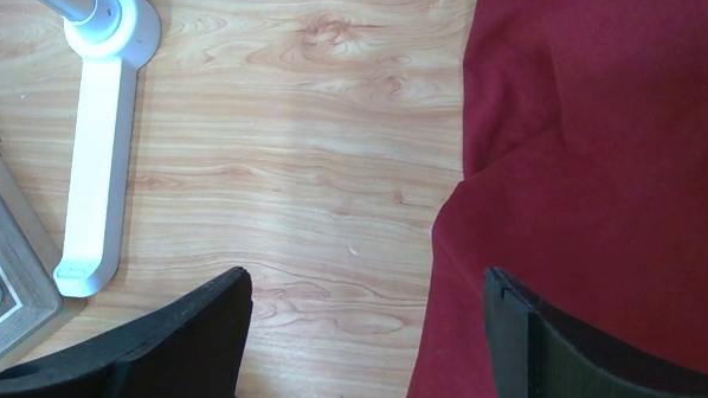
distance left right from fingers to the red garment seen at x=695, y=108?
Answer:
right 111 mm
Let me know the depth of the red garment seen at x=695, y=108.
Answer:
~172 mm
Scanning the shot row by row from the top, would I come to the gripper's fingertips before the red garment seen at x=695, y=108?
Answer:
no
